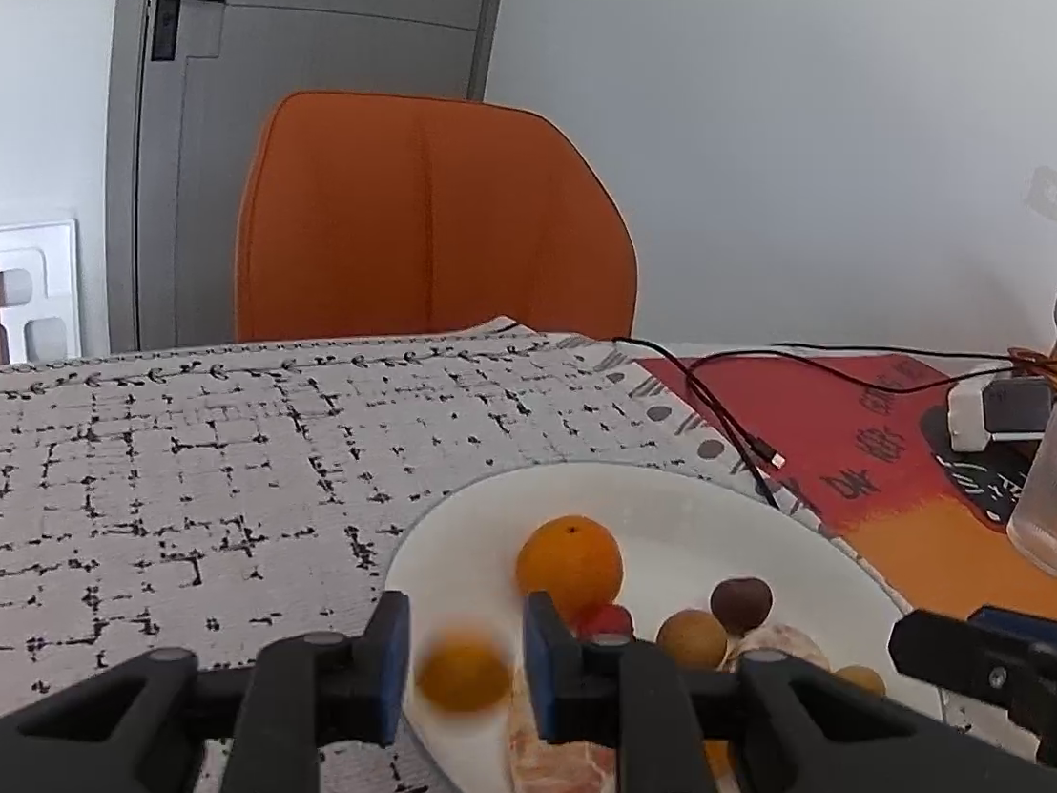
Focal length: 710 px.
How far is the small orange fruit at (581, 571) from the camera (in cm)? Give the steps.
True size ≈ 3.9 cm
Edges: (529, 538), (617, 595)
Size in pixels = √((617 − 529)² + (595 − 538)²) = 105 px
Depth = focal length × true size / size in pixels = 710 × 3.9 / 105 = 26.4 cm
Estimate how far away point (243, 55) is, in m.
1.325
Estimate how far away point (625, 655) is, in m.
0.098
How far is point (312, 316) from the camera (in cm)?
63.4
